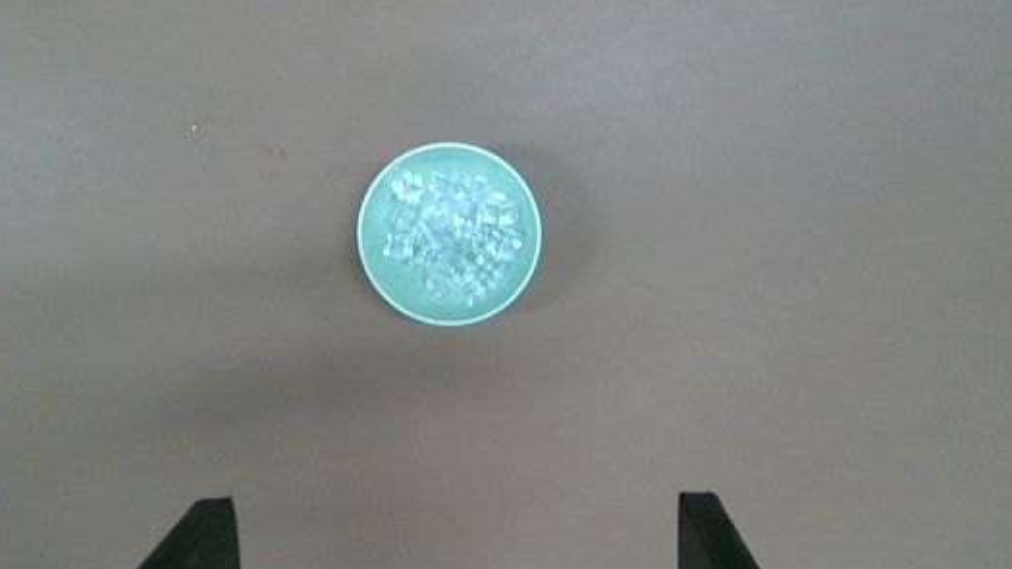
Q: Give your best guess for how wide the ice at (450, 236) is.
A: about 4.4in
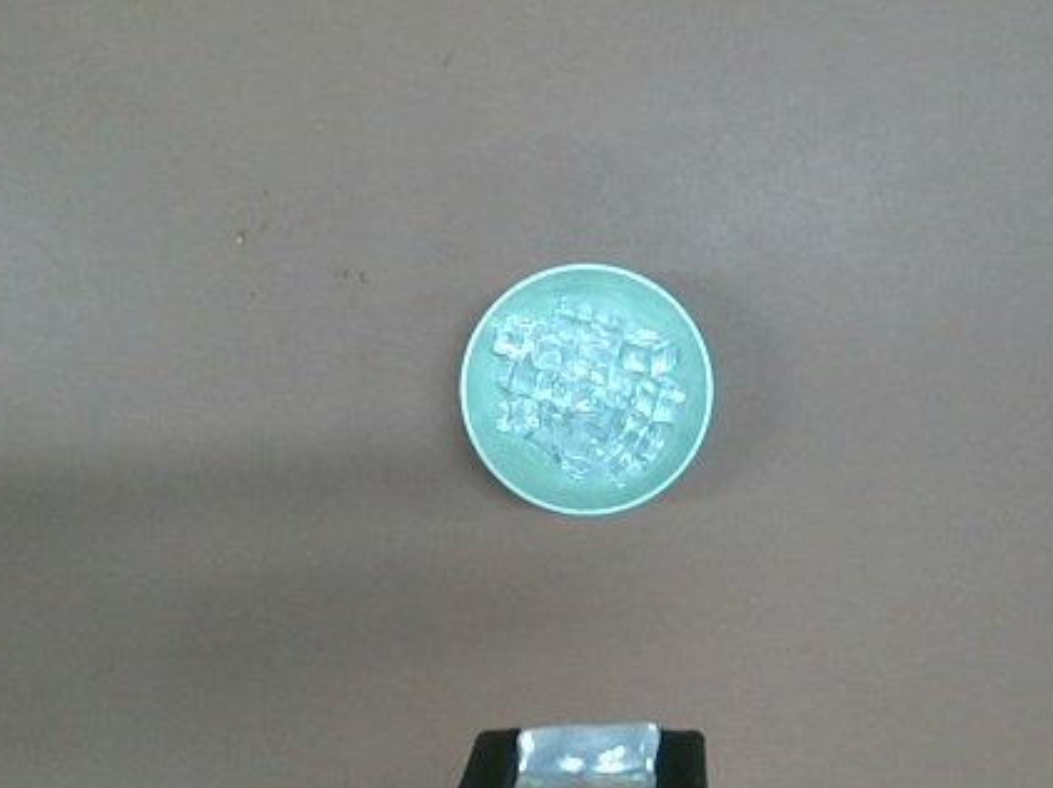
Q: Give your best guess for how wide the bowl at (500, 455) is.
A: about 5.4in
